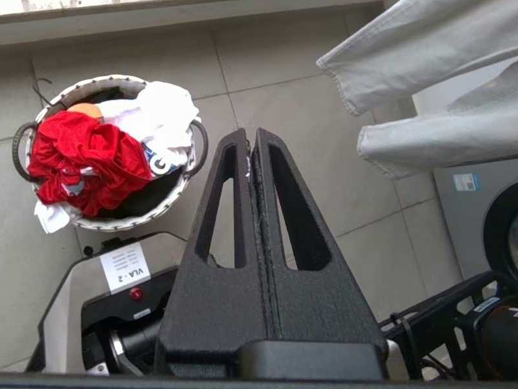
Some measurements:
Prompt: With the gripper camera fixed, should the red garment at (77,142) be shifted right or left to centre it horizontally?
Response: right

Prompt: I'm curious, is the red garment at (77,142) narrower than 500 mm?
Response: yes

